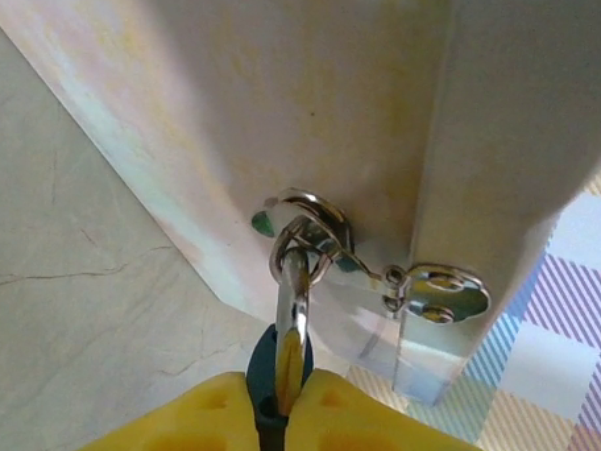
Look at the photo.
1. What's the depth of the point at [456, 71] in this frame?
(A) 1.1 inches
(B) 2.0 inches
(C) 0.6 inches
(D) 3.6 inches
(B) 2.0 inches
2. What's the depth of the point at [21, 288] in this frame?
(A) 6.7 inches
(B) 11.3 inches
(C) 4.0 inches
(C) 4.0 inches
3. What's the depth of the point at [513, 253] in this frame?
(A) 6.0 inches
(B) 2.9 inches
(B) 2.9 inches
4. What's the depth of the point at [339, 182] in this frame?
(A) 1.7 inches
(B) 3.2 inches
(B) 3.2 inches
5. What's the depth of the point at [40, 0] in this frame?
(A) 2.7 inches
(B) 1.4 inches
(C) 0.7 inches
(A) 2.7 inches
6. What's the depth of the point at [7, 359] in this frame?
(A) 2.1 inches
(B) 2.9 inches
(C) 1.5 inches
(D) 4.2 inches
(D) 4.2 inches
